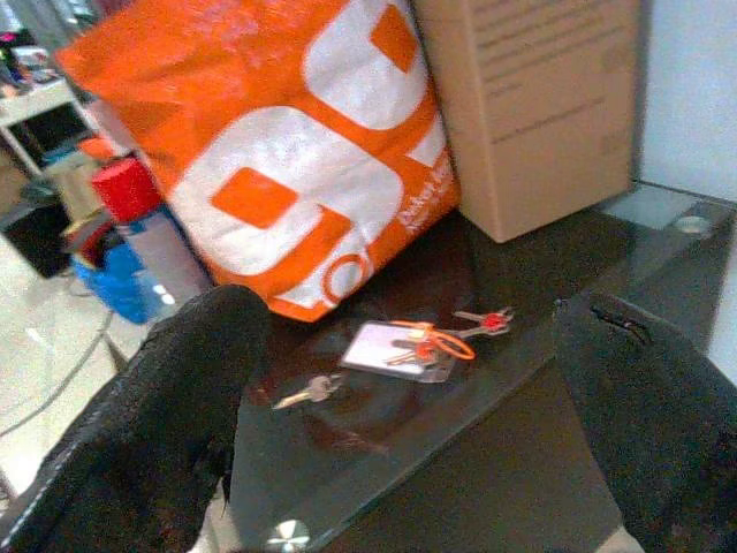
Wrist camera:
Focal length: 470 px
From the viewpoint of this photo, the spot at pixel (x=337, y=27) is 38.7 cm away.
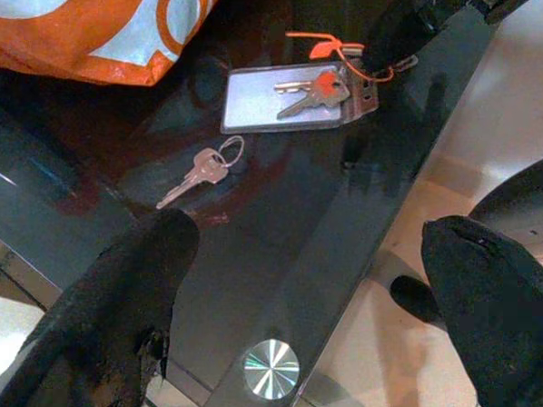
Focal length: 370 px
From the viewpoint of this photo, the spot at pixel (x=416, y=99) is 22.7 cm away.
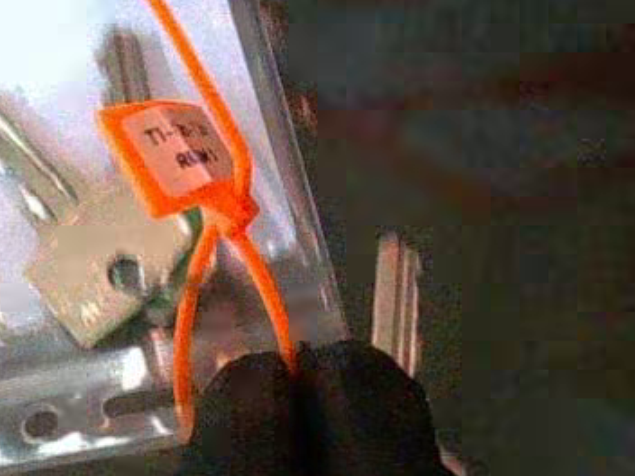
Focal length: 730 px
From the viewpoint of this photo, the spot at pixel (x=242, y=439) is 7.0 cm away.
